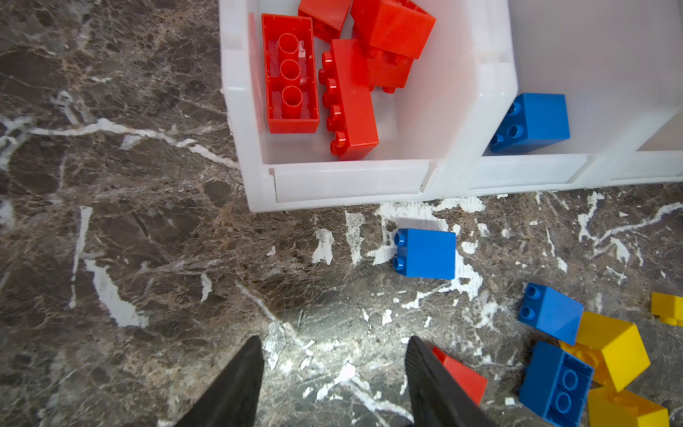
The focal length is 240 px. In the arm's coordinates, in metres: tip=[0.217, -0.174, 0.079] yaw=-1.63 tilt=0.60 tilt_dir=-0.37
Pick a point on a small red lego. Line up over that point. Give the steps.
Small red lego: at (473, 383)
Going straight down, the gripper lands at: (308, 303)
Gap right in the image ≈ 0.115 m
Gap up in the image ≈ -0.055 m
Image right, in the arm's axes = (cos(yaw), sin(yaw)) = (cos(-1.63), sin(-1.63)) = (-0.059, -0.998)
Image up, in the arm's axes = (-sin(yaw), cos(yaw)) = (0.998, -0.059)
Move = gap right * image right + gap up * image up = 0.115 * (-0.059, -0.998) + (-0.055) * (0.998, -0.059) = (-0.062, -0.112) m
New position = tip + move = (0.217, -0.174) + (-0.062, -0.112) = (0.155, -0.286) m
Distance to move = sqrt((-0.062)^2 + (-0.112)^2) = 0.128 m
Lined up already (within 0.02 m)? 0.128 >= 0.02, so no
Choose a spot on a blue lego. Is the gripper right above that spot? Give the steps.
Blue lego: at (553, 390)
Going straight down, the gripper lands at: (308, 303)
Gap right in the image ≈ 0.175 m
Gap up in the image ≈ -0.063 m
Image right, in the arm's axes = (cos(yaw), sin(yaw)) = (cos(-1.63), sin(-1.63)) = (-0.059, -0.998)
Image up, in the arm's axes = (-sin(yaw), cos(yaw)) = (0.998, -0.059)
Move = gap right * image right + gap up * image up = 0.175 * (-0.059, -0.998) + (-0.063) * (0.998, -0.059) = (-0.073, -0.171) m
New position = tip + move = (0.217, -0.174) + (-0.073, -0.171) = (0.144, -0.345) m
Distance to move = sqrt((-0.073)^2 + (-0.171)^2) = 0.186 m
Lined up (within 0.02 m)? 0.186 >= 0.02, so no
